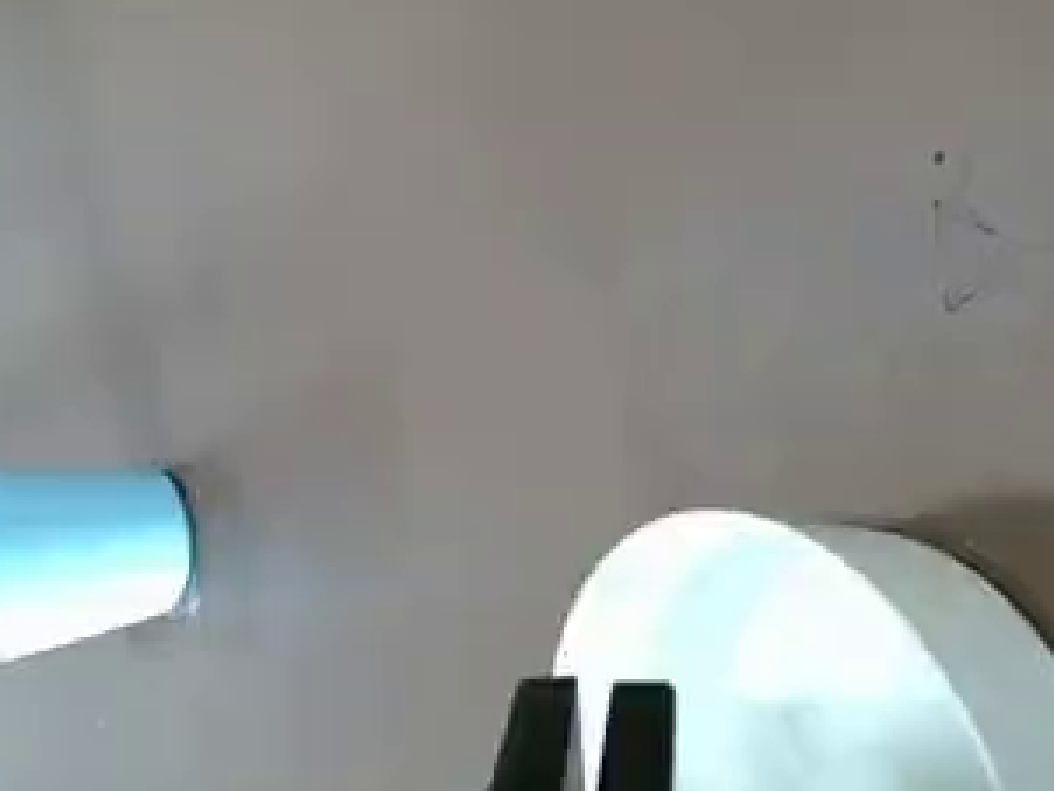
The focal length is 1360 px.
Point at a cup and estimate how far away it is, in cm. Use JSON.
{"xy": [33, 565], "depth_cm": 47.9}
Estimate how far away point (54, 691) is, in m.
0.66
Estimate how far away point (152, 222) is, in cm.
55.1
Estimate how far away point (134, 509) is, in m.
0.52
